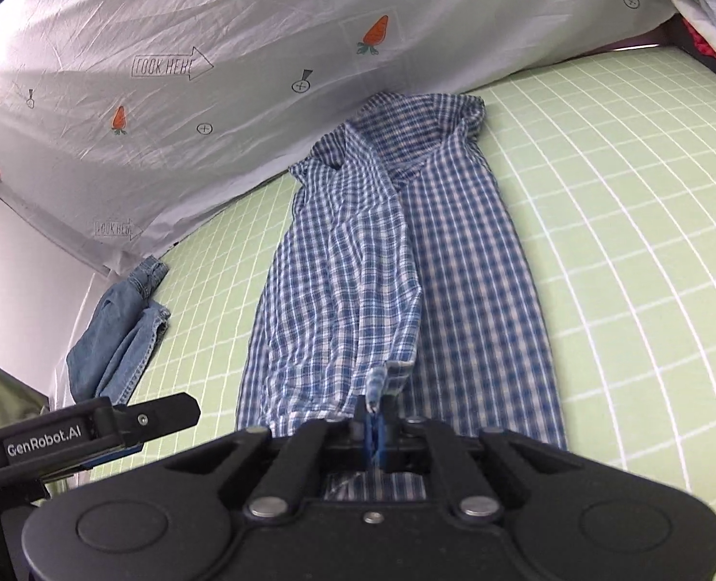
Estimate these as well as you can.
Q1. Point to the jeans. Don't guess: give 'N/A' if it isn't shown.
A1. <123, 332>

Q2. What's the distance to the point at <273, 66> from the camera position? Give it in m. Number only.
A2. 0.45

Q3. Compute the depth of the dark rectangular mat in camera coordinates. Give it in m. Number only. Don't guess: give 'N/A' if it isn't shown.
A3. N/A

